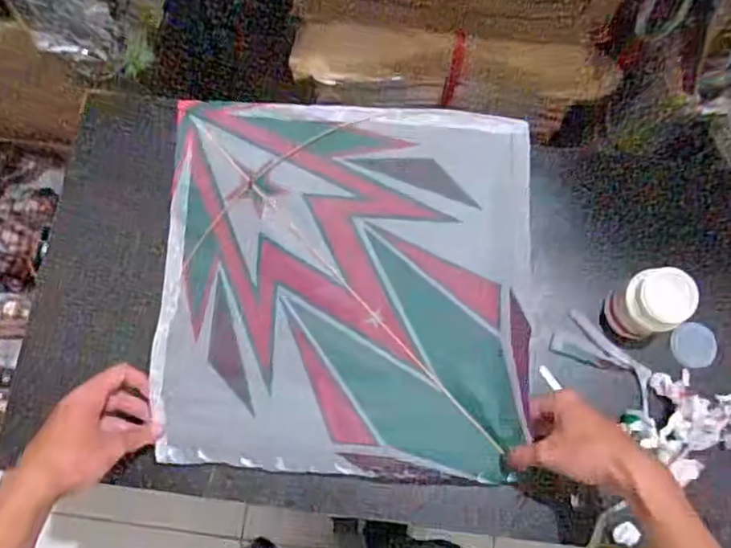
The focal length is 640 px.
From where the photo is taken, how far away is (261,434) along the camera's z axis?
590mm

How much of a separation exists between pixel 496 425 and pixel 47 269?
0.718 metres

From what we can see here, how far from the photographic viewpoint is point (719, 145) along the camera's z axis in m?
0.720

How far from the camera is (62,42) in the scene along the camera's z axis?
0.721m

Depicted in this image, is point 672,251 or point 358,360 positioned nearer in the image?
point 358,360

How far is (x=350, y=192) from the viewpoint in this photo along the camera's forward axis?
59.4cm

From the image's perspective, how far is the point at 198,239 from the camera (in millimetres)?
576

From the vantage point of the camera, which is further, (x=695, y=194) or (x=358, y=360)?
(x=695, y=194)

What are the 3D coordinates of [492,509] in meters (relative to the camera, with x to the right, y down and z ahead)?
(0.122, 0.225, 0.608)

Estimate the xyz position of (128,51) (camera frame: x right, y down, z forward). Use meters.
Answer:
(-0.296, -0.278, 0.796)

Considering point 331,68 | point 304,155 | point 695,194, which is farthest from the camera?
point 331,68

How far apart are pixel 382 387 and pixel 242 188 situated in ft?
0.738

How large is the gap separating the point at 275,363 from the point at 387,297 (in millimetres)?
122

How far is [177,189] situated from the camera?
0.570 meters

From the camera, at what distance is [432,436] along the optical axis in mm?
590

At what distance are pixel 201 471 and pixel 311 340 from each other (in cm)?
15.9

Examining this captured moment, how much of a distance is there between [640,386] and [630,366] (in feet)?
0.067

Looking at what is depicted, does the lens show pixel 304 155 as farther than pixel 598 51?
No

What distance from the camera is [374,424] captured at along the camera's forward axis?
590 millimetres

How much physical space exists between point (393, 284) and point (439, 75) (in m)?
0.379

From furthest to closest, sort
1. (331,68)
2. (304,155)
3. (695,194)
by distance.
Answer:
(331,68)
(695,194)
(304,155)

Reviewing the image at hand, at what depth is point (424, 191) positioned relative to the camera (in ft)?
1.970

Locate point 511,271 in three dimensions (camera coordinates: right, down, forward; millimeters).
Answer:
(137, -3, 597)
